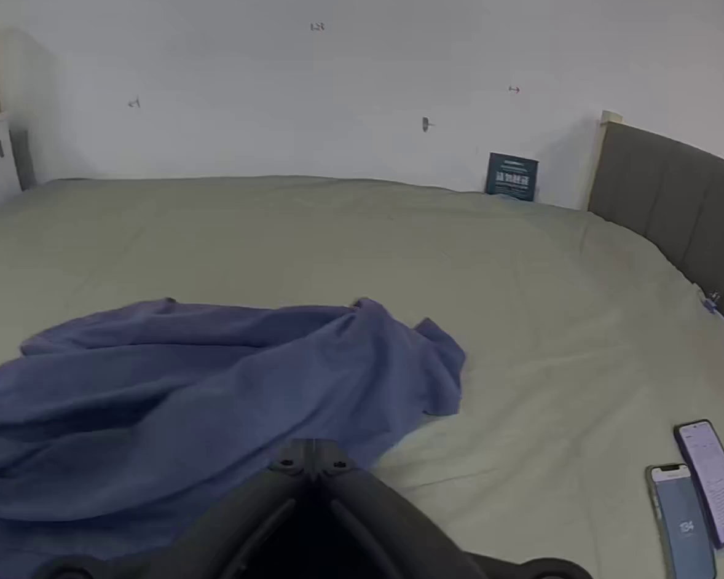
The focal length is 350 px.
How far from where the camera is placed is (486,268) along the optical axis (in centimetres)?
55.3

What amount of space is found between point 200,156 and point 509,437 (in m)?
1.152

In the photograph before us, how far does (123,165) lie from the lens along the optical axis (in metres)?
1.026

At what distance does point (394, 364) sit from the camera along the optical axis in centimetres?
27.0

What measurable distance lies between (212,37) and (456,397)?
1.153 meters

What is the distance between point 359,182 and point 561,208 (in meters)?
0.624

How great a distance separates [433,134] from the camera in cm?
100.2

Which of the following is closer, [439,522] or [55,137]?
[439,522]

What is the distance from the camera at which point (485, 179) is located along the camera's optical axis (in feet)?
3.509

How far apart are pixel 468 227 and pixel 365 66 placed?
593 millimetres

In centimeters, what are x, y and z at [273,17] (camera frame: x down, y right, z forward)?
(-81.1, -23.5, 81.0)

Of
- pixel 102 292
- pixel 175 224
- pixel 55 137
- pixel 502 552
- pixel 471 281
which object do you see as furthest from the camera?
pixel 55 137

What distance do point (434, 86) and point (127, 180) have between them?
104.1cm

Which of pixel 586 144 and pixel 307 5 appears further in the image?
pixel 586 144

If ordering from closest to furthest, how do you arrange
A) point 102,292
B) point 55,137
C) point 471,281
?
point 102,292 → point 471,281 → point 55,137

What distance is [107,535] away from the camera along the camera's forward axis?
0.506 feet

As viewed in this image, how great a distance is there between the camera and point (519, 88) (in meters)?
0.914

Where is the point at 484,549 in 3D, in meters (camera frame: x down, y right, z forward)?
(0.189, 0.097, 0.203)

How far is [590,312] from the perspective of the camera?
1.512 ft

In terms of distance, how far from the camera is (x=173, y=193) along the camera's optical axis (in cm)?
81.7

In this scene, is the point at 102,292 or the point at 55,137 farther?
the point at 55,137

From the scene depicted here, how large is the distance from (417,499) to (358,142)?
0.994 m

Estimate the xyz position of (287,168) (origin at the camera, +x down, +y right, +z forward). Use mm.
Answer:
(-388, -230, 1056)
